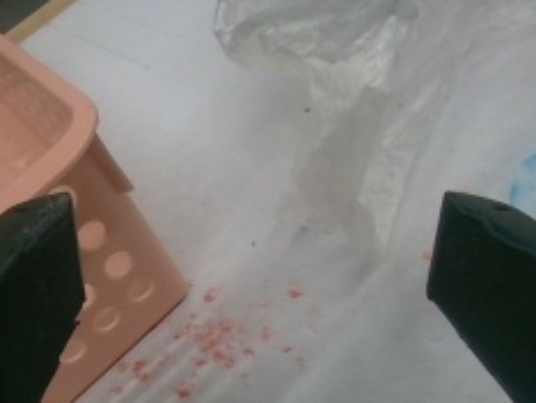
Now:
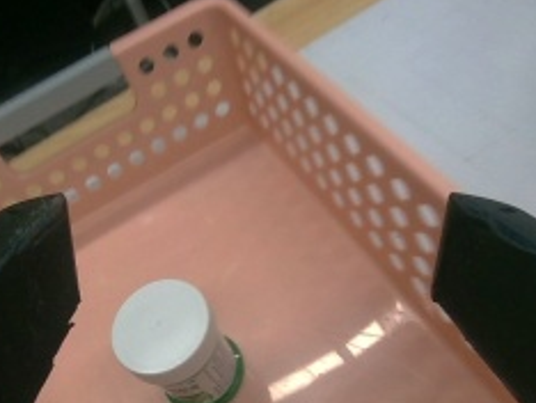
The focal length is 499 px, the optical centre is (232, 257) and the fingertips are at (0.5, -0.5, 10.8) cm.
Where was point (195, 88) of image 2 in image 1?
out of view
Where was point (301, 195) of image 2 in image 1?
[33, 141]
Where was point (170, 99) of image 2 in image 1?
out of view
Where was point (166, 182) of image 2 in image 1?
out of view
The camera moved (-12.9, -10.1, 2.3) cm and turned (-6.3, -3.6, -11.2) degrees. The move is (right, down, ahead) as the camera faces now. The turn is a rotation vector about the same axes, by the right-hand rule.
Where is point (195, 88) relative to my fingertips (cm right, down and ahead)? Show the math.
In image 1: out of view, so can't triangulate
Depth by eye: about 28.4 cm
Right of the camera = (x - centre x) * depth / focal length = (195 - 232) * 28.4 / 499 = -2.1 cm
Down from the camera = (y - centre y) * depth / focal length = (88 - 257) * 28.4 / 499 = -9.6 cm
Offset = (right, down, depth) - fingertips = (-2.1, -9.6, 28.4) - (0.5, -0.5, 10.8) = (-2.6, -9.1, 17.6) cm
If I closed now, would that point be between the fingertips? no
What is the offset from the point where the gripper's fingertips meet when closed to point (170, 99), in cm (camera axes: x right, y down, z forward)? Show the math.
In image 1: out of view, so can't triangulate
Depth by eye: about 28.2 cm
Right of the camera = (x - centre x) * depth / focal length = (170 - 232) * 28.2 / 499 = -3.5 cm
Down from the camera = (y - centre y) * depth / focal length = (99 - 257) * 28.2 / 499 = -8.9 cm
Offset = (right, down, depth) - fingertips = (-3.5, -8.9, 28.2) - (0.5, -0.5, 10.8) = (-4.0, -8.4, 17.4) cm
If I closed now, would that point be between the fingertips? no
